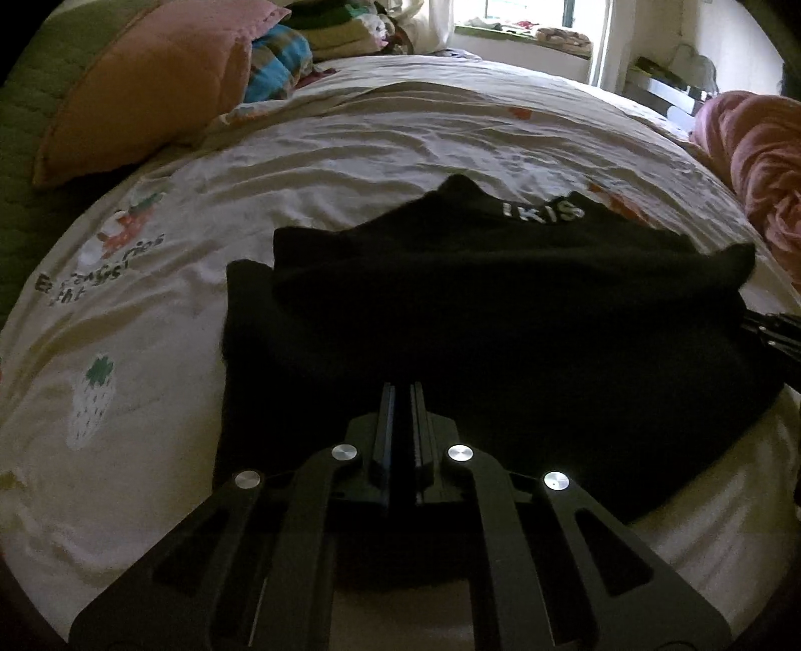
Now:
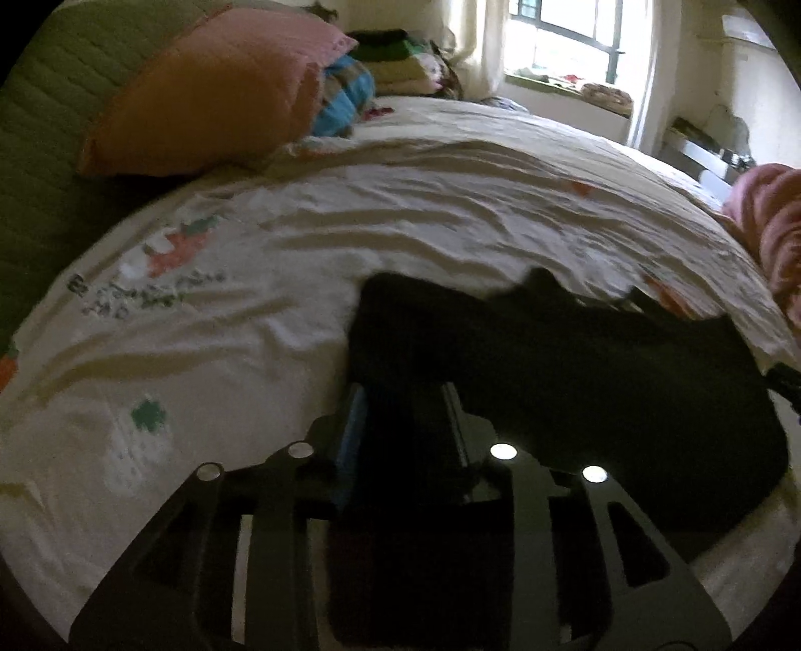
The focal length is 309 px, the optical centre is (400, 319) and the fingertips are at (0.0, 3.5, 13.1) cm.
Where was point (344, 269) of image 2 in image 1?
[264, 208]
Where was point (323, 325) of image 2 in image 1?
[241, 257]
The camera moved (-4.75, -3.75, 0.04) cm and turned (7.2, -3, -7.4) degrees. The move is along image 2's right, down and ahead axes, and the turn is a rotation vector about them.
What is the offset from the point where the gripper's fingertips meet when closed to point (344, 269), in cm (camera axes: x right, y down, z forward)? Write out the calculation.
In image 1: (264, 208)
Lens distortion: too large to triangulate
Depth by eye: about 26.0 cm
Right of the camera = (x - centre x) * depth / focal length = (344 - 400) * 26.0 / 309 = -4.7 cm
Down from the camera = (y - centre y) * depth / focal length = (269 - 319) * 26.0 / 309 = -4.2 cm
From the fingertips = (right, down, depth) - fingertips = (-4.7, -4.2, 26.0) - (0.0, 3.5, 13.1) = (-4.7, -7.7, 12.9) cm
Is that point where the fingertips would close? no
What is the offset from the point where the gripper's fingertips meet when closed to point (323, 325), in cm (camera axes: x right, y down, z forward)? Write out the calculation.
In image 1: (241, 257)
Lens distortion: too large to triangulate
Depth by eye: about 21.7 cm
Right of the camera = (x - centre x) * depth / focal length = (323 - 400) * 21.7 / 309 = -5.4 cm
Down from the camera = (y - centre y) * depth / focal length = (325 - 319) * 21.7 / 309 = 0.4 cm
From the fingertips = (right, down, depth) - fingertips = (-5.4, 0.4, 21.7) - (0.0, 3.5, 13.1) = (-5.4, -3.1, 8.6) cm
Is that point where the fingertips would close? no
